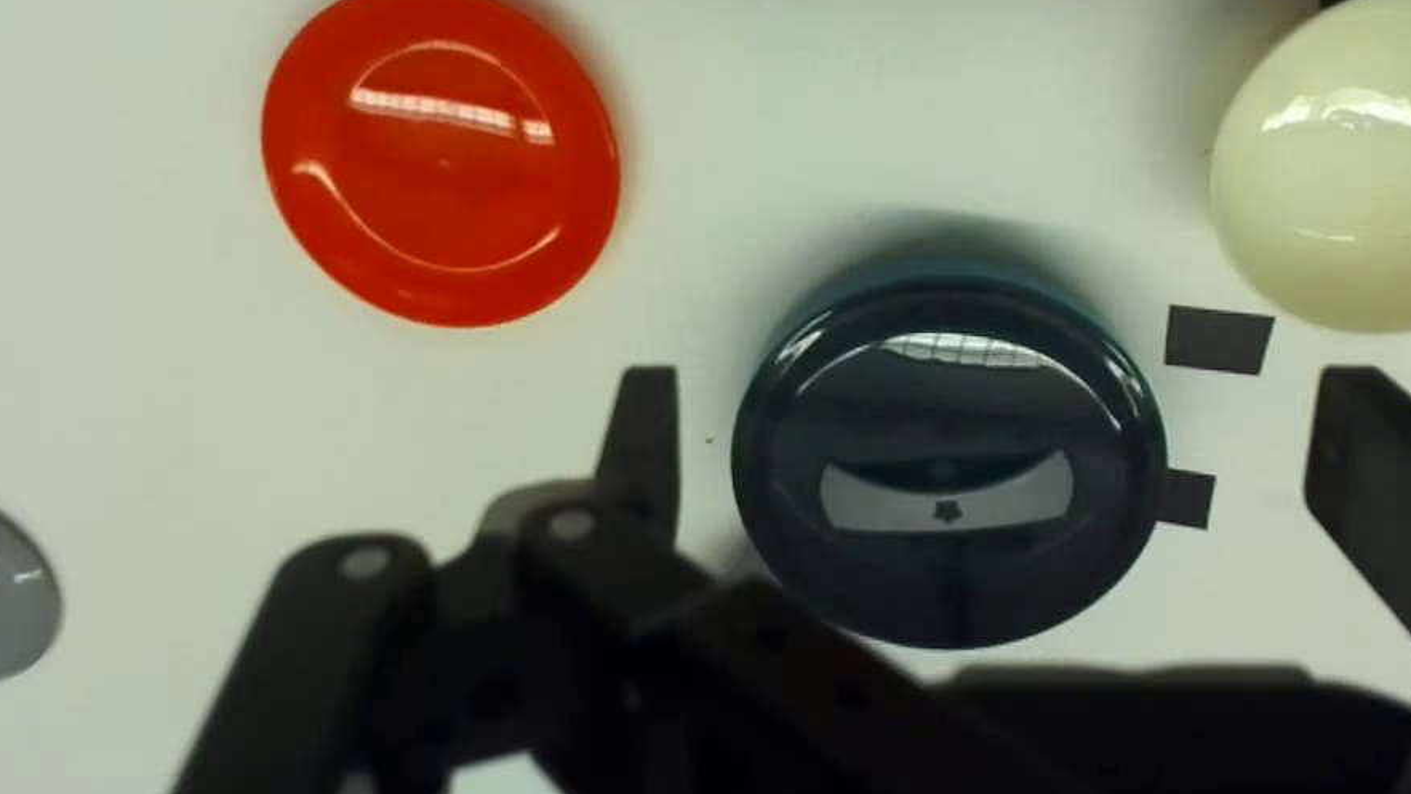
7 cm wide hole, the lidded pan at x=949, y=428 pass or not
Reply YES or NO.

NO

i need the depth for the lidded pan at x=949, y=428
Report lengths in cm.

30.6 cm

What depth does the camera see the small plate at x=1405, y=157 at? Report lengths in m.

0.298 m

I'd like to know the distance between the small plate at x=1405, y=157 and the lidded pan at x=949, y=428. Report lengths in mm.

134 mm

